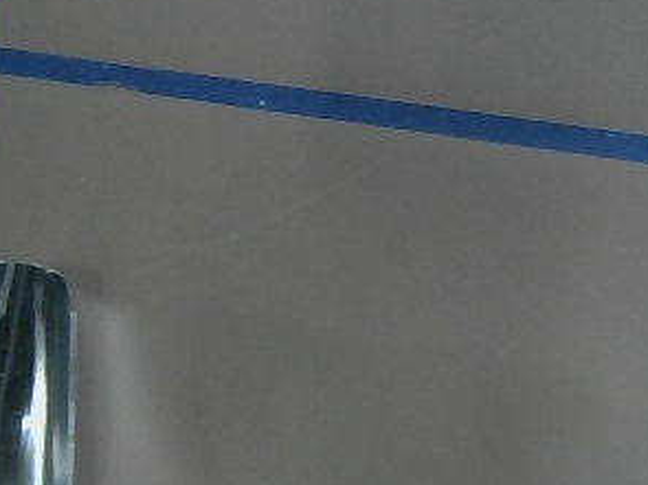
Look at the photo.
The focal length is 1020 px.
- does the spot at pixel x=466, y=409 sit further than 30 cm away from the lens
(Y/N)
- Y.
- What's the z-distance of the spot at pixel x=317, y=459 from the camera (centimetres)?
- 37.1 cm.
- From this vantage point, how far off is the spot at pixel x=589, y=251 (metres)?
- 0.350 m.
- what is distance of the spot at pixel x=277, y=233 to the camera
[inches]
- 14.8 in.
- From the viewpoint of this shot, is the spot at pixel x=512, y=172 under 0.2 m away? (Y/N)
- N.
